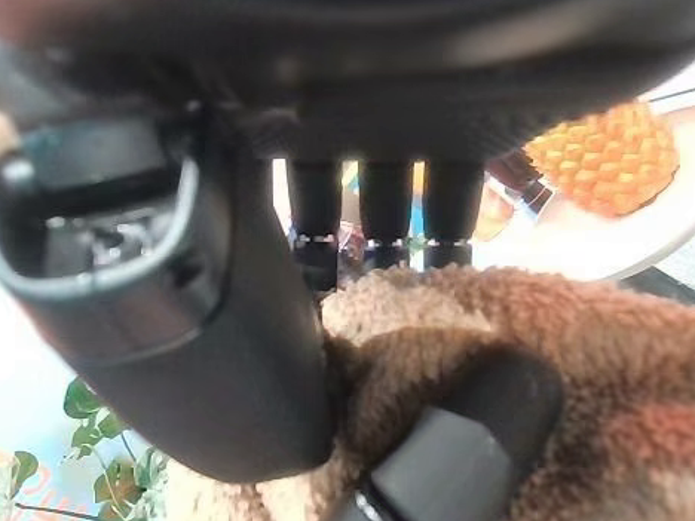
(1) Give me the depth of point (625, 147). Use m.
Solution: 0.374
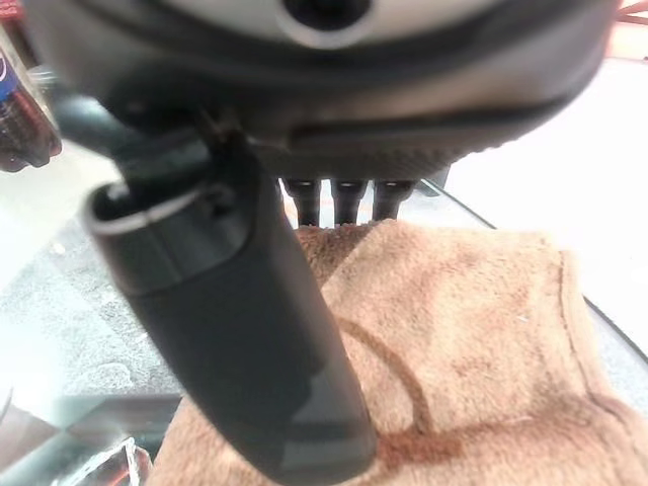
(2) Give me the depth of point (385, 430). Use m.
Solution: 0.121
